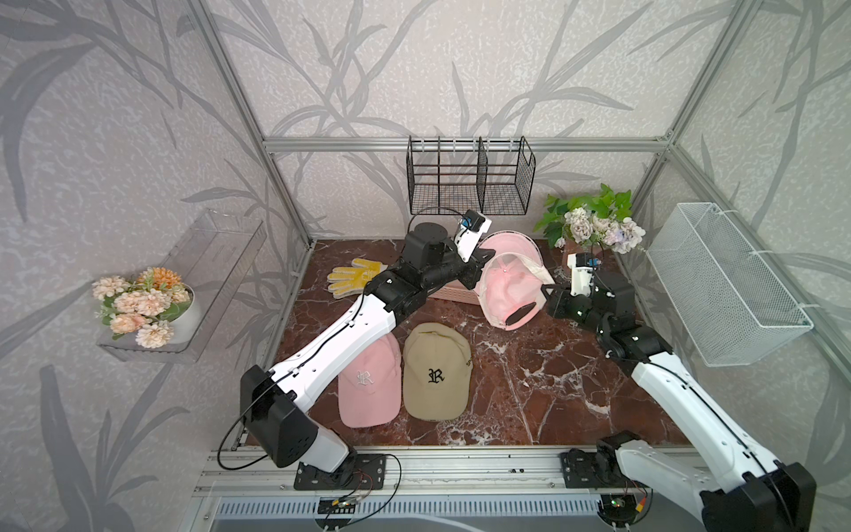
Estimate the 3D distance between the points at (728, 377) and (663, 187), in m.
0.570
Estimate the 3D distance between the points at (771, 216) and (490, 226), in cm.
61.1
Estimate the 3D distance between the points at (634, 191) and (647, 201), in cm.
5.2
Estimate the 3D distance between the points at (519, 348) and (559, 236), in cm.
34.2
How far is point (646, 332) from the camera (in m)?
0.557
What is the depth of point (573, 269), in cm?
69.0
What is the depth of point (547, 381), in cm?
89.4
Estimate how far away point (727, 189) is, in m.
0.795
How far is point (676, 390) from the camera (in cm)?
47.9
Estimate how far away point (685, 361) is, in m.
0.937
